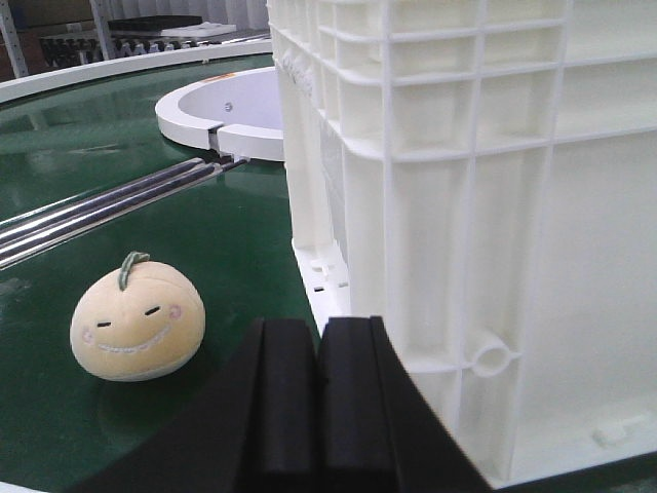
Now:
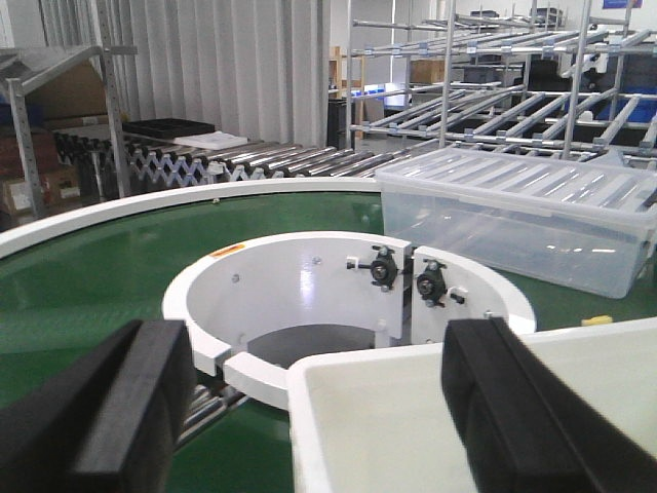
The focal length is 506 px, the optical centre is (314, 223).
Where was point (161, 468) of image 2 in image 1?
on the gripper
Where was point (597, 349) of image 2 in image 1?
out of view
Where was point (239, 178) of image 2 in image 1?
hidden
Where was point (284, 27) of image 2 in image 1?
out of view
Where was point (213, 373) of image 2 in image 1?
[206, 146]
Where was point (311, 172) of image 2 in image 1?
hidden
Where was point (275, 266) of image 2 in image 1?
[268, 98]
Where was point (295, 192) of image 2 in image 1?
hidden
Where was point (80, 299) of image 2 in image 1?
[74, 122]
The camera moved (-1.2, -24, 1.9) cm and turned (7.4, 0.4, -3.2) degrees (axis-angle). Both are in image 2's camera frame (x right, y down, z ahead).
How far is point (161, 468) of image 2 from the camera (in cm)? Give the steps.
Same point in image 1: it moves with the camera, so can't triangulate
Depth: about 10.7 cm
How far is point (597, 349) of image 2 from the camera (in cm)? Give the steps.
Same point in image 1: out of view, so can't triangulate
Depth: about 43.0 cm
